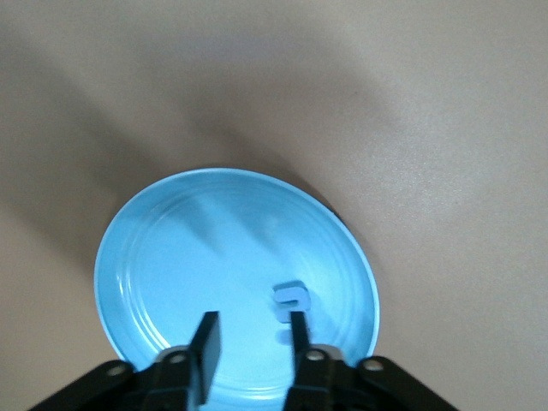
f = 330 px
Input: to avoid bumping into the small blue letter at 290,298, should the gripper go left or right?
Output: Left.
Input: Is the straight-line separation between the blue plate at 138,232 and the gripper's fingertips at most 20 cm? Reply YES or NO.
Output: YES.
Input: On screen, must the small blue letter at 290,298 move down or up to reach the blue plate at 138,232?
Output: Up.
